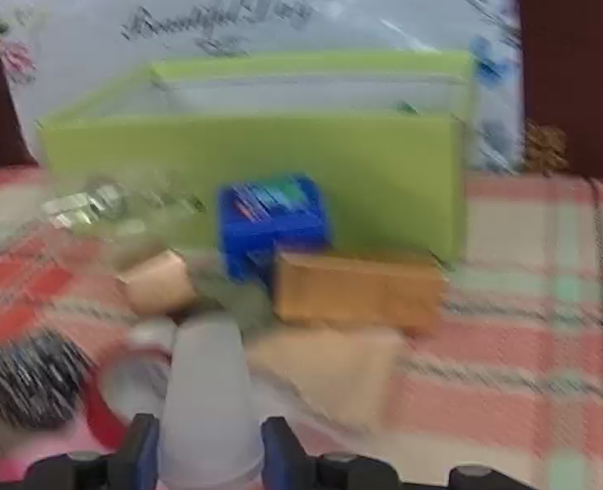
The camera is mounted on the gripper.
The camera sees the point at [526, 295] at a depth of 317 millimetres.
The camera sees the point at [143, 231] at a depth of 404 millimetres.
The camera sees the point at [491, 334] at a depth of 295 millimetres.
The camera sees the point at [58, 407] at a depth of 242 millimetres.
